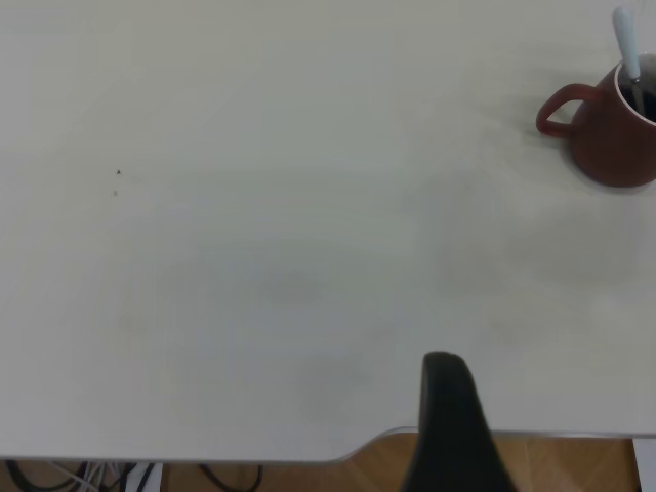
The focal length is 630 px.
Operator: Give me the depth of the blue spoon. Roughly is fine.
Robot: approximately 49 cm
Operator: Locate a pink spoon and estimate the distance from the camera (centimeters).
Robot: no pink spoon in this image
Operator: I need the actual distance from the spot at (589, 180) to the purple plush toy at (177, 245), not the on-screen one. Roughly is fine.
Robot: not found
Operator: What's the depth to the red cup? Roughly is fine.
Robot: approximately 52 cm
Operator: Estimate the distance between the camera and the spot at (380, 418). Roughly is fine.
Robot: approximately 46 cm
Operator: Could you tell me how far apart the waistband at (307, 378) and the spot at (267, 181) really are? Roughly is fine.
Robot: not in frame
